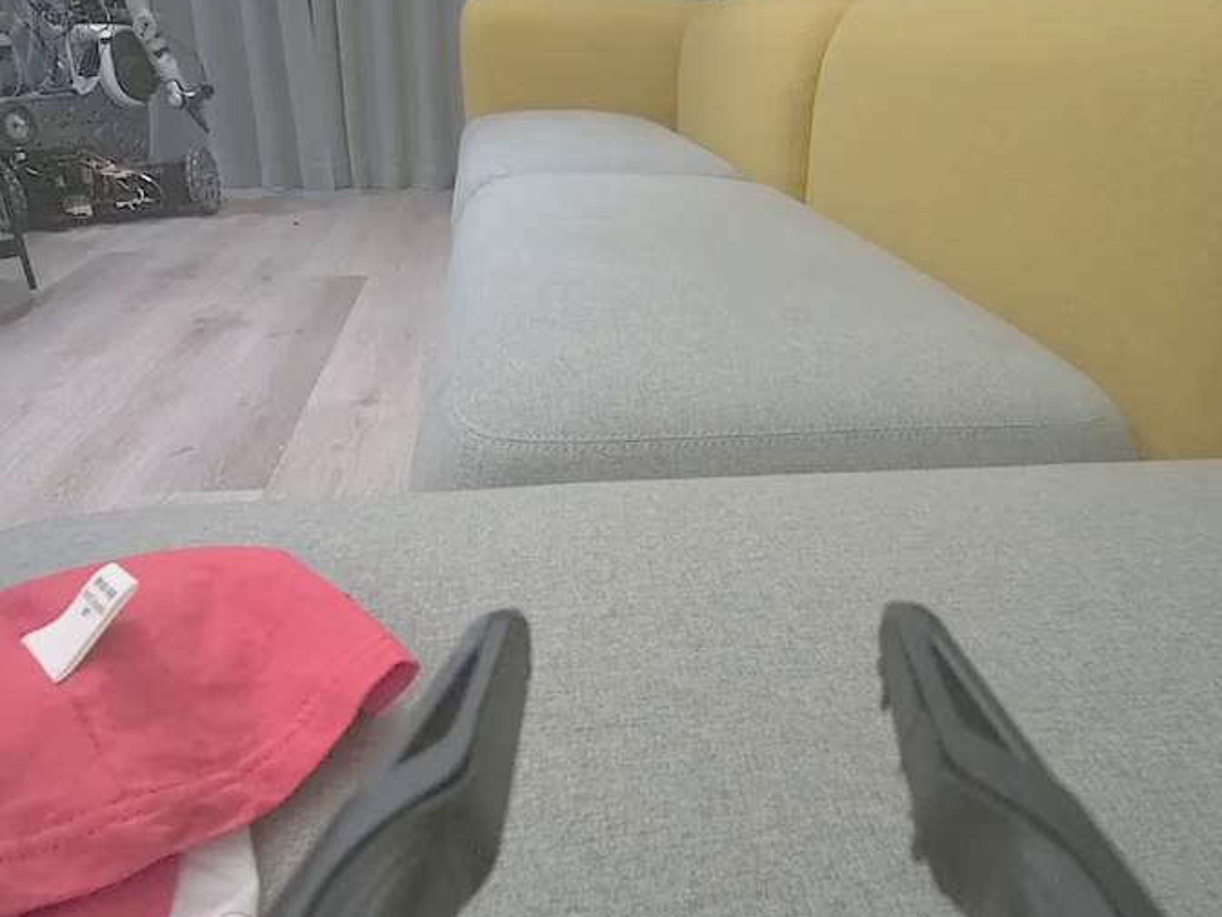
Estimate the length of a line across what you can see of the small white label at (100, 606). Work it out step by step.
Actual span ≈ 3.1 cm
Endpoints: (40, 661), (134, 577)
Apparent span = sqrt((134 - 40)^2 + (661 - 577)^2) = 126 px
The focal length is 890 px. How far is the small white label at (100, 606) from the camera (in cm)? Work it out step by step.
Distance from the camera = focal length * actual span / apparent span = 890 * 3.1 / 126 = 21.9 cm
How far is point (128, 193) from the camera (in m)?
2.710
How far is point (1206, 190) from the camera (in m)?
0.672
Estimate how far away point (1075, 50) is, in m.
0.830
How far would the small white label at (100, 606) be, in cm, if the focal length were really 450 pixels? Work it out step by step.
Distance from the camera = focal length * actual span / apparent span = 450 * 3.1 / 126 = 11.1 cm
